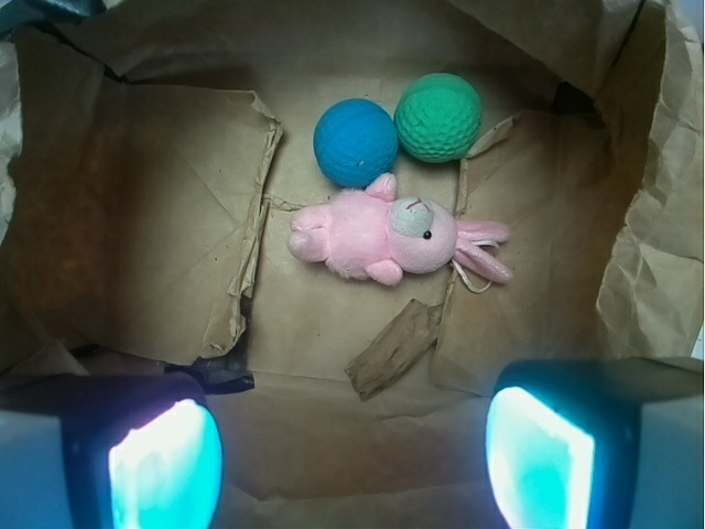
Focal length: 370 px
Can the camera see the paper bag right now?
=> Yes.
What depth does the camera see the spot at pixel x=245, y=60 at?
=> The camera is 187 millimetres from the spot at pixel x=245, y=60.
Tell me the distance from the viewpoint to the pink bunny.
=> Looks like 165 millimetres.
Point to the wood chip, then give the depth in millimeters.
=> x=394, y=348, 186 millimetres
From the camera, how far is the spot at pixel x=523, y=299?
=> Its depth is about 188 millimetres.
